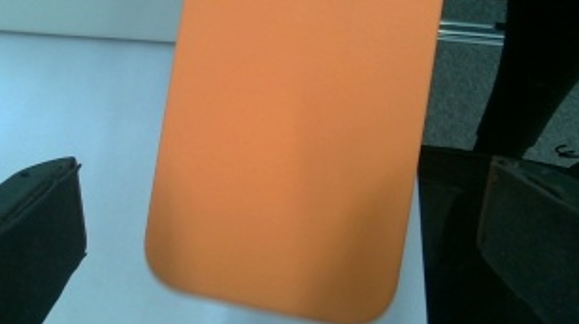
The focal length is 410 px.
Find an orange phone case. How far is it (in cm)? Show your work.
Position in the image: (308, 40)
Endpoints: (170, 87), (422, 127)
Size in pixels = sqrt((422 - 170)^2 + (127 - 87)^2) = 255 px
Actual size ≈ 6.7 cm
Distance = focal length * actual size / size in pixels = 410 * 6.7 / 255 = 10.8 cm
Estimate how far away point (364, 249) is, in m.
0.103
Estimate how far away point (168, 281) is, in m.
0.110
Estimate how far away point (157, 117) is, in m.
0.260
